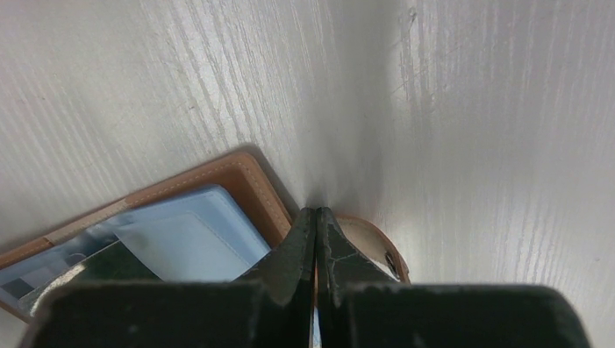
How far is the surface at (x=380, y=159) to the surface at (x=163, y=121), in cm? Just the number.
7.7
How far is the surface at (x=205, y=188) to the surface at (x=296, y=43), in cm? Just the number.
6.4
How far is the surface at (x=306, y=157) to the surface at (x=198, y=126), in cm? Just the number.
3.9
Identify whichever of the surface at (x=163, y=121) and the surface at (x=213, y=238) lies farther from the camera.
surface at (x=213, y=238)
Is the surface at (x=296, y=43) nearer than 6 cm to the camera or not?
no
